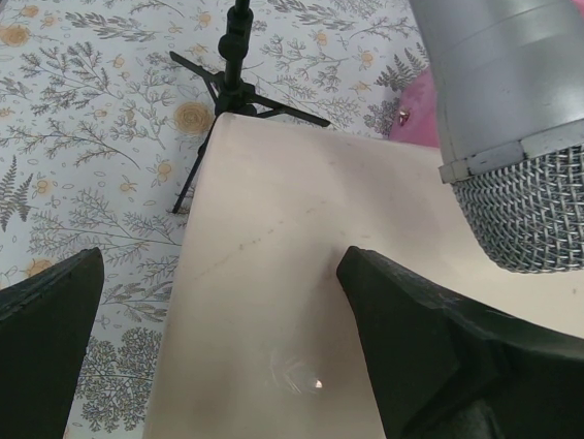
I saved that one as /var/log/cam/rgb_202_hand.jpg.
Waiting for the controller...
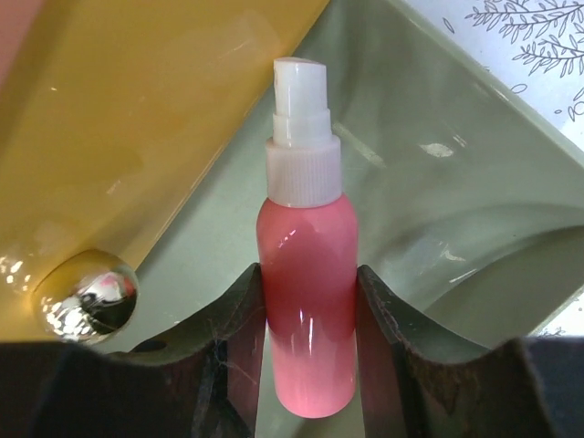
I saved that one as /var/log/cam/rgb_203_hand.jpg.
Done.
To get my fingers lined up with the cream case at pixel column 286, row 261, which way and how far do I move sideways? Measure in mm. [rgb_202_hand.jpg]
Right 22 mm

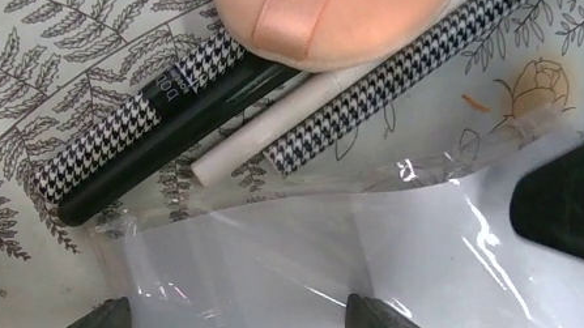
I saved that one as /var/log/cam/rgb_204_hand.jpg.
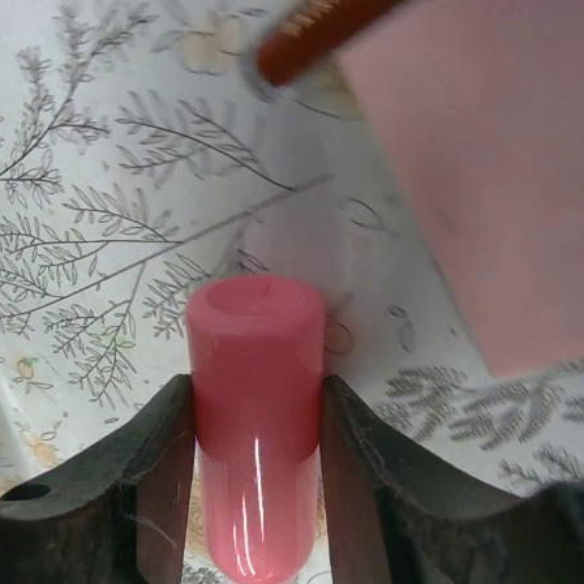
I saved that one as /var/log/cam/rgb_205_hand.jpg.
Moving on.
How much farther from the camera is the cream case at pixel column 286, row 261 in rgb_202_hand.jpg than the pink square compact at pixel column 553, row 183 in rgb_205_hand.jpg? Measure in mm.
54 mm

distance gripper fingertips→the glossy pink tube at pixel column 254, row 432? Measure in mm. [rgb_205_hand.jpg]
20 mm

